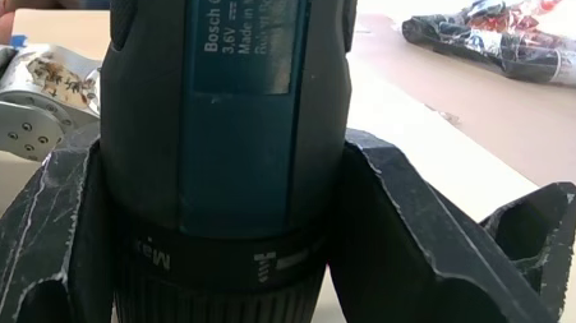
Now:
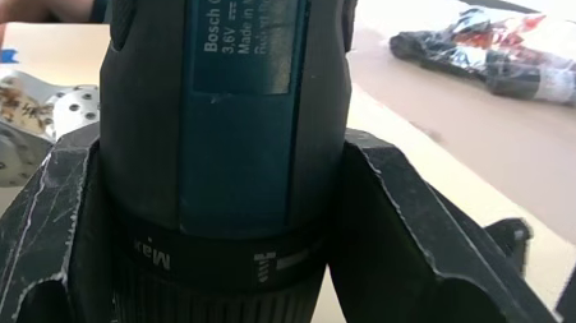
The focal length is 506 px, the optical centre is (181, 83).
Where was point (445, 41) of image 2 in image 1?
[458, 25]
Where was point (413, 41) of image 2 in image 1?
[426, 25]
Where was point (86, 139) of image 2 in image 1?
on the gripper
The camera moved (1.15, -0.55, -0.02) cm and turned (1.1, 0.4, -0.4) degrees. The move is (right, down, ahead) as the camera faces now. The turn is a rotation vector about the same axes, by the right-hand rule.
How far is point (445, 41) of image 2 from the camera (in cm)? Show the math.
Same point in image 1: (458, 25)
Lens distortion: small
With the camera's turn undone = (458, 25) rotated by (-1.1, -0.4, 0.4) degrees = (453, 37)
Shift in x = 453 − 445 = 8 px, too small to triangulate
Depth by eye ≈ 63.1 cm
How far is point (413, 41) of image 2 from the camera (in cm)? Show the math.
Same point in image 1: (426, 25)
Lens distortion: small
With the camera's turn undone = (426, 25) rotated by (-1.1, -0.4, 0.4) degrees = (422, 37)
Shift in x = 422 − 413 = 9 px, too small to triangulate
Depth by eye ≈ 65.2 cm
